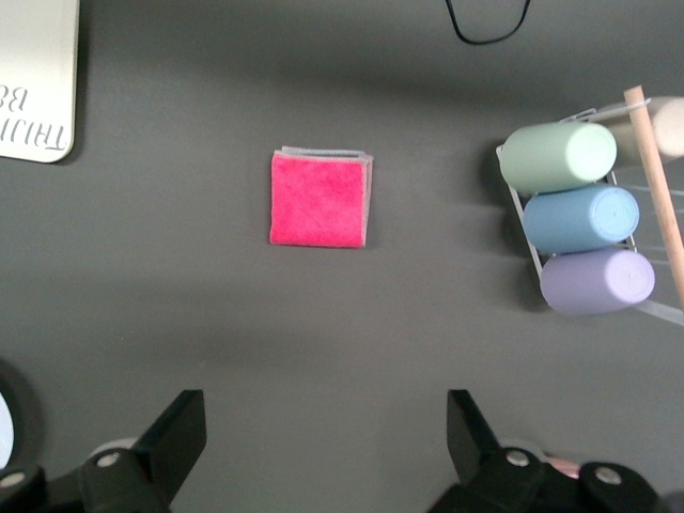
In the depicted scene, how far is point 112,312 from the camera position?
55.3cm

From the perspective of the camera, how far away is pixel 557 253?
48.7cm

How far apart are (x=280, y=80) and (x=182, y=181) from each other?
0.581 ft

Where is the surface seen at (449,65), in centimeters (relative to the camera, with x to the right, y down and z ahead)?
(12.9, -23.9, 51.1)

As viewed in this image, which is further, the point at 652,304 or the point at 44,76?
the point at 652,304

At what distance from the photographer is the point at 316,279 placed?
55.0 centimetres

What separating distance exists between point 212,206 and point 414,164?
10.44 inches

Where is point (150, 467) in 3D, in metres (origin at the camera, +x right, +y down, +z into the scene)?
(-0.055, 0.059, 0.115)

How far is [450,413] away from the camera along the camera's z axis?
143mm

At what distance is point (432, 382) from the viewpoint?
576mm

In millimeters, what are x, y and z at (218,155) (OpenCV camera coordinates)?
(-160, -130, 522)

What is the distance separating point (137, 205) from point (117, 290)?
117 mm

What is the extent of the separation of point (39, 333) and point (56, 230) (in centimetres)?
14.6

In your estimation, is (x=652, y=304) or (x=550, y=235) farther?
(x=652, y=304)

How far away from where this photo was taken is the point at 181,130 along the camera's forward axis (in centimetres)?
51.7

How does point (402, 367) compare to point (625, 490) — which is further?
point (402, 367)

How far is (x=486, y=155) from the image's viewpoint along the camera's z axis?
52.9 cm

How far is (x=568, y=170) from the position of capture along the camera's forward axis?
0.40 meters

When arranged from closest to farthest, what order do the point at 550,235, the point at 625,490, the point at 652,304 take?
the point at 625,490, the point at 550,235, the point at 652,304

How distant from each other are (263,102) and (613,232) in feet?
1.38

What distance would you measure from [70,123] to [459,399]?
0.57 meters

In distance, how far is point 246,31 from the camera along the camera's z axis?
50.1 cm

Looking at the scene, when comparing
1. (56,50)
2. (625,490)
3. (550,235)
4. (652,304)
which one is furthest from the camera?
(652,304)
